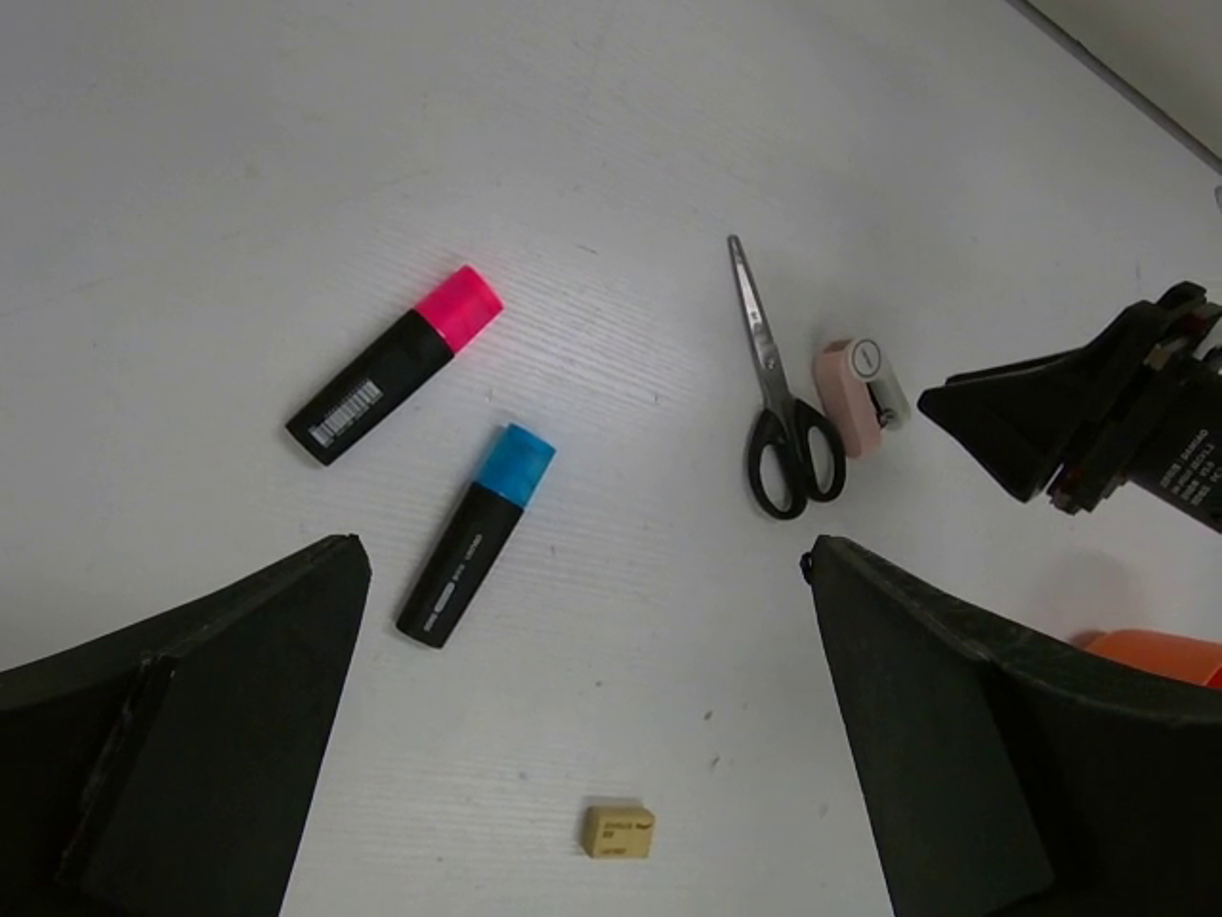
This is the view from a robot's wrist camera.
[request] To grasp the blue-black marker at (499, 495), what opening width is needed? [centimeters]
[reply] 2.5 cm.
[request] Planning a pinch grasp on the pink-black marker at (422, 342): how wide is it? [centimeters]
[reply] 2.5 cm.
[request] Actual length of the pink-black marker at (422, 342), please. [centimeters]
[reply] 10.3 cm.
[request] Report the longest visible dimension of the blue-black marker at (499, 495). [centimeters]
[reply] 10.2 cm.
